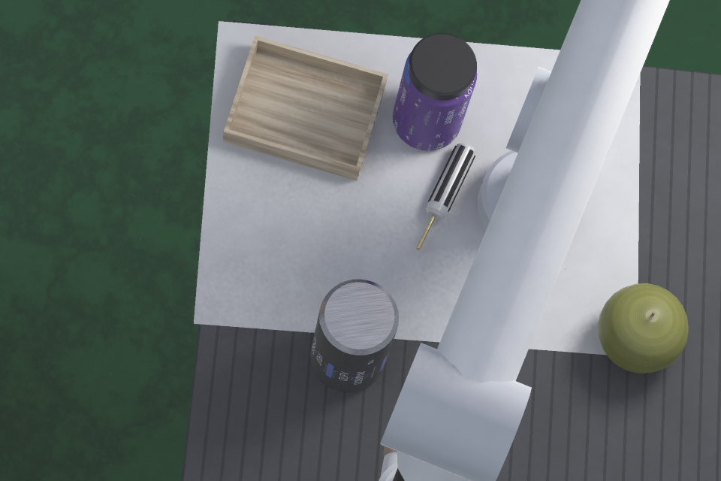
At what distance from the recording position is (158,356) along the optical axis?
2783 millimetres

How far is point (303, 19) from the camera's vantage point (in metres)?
2.96

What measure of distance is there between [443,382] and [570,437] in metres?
0.53

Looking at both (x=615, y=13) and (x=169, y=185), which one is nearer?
(x=615, y=13)

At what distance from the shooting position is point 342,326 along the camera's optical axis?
1.77 meters

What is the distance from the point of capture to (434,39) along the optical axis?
1857 millimetres

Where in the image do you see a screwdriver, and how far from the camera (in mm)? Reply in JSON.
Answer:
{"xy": [448, 185], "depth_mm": 1932}

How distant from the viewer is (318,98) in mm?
1967

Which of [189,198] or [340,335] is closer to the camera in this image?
[340,335]

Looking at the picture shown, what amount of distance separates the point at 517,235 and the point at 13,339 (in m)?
1.49

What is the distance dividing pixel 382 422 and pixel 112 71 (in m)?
1.16

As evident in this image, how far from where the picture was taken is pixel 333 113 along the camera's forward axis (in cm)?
196.3

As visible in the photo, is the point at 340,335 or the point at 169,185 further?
the point at 169,185

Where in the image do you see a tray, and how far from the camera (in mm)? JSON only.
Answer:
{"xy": [305, 107], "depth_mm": 1963}

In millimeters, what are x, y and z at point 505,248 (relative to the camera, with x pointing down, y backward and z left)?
(5, -1400, -94)

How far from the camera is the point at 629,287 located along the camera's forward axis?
1876 mm

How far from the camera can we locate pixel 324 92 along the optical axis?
6.462ft

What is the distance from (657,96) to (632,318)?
0.832 feet

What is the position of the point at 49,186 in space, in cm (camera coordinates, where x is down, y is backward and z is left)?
(-7.1, -284.7, 41.0)
